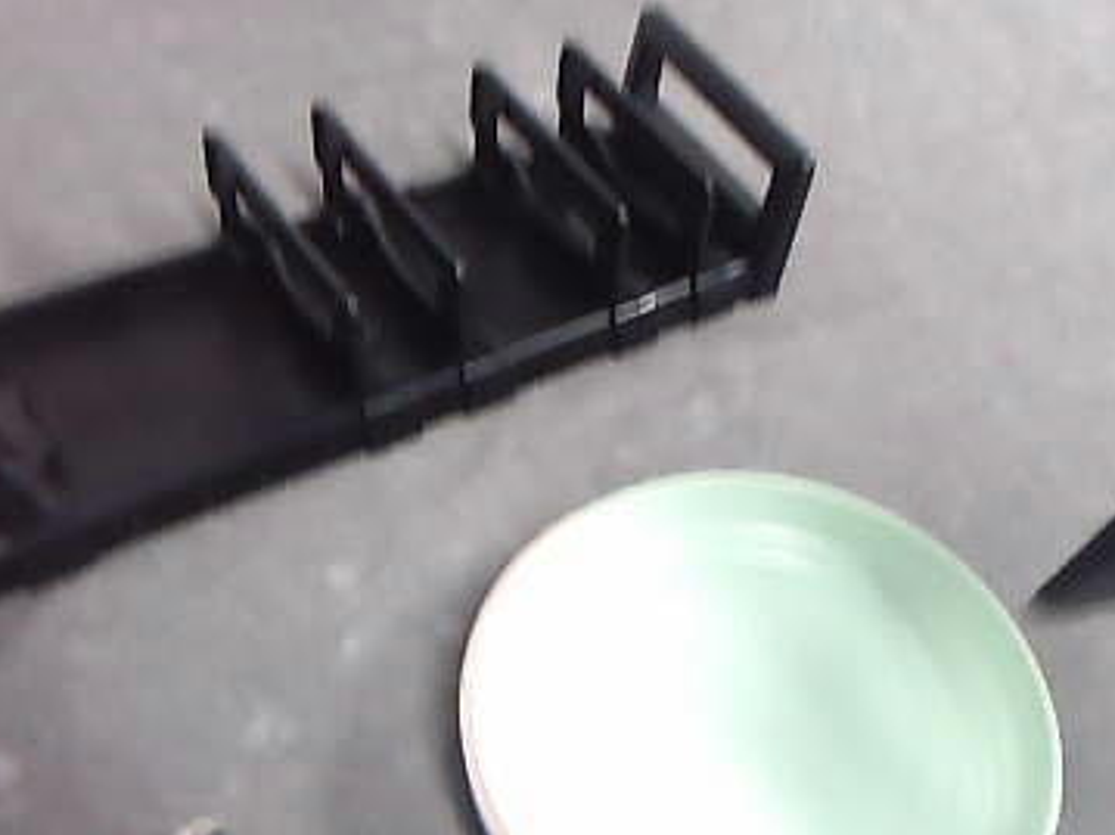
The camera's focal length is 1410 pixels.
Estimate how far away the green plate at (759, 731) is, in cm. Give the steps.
Real span: about 21.4 cm
Edges: (461, 751), (1060, 751)
Apparent span = 1060 - 461 = 599 px
Distance from the camera = focal length * real span / apparent span = 1410 * 21.4 / 599 = 50.4 cm
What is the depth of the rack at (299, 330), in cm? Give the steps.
Real span: about 13.4 cm
Edges: (202, 135), (335, 460)
Apparent span = sqrt((335 - 202)^2 + (460 - 135)^2) = 351 px
Distance from the camera = focal length * real span / apparent span = 1410 * 13.4 / 351 = 53.8 cm
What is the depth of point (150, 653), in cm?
48.1
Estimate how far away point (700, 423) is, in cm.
60.6
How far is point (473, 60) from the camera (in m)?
0.73
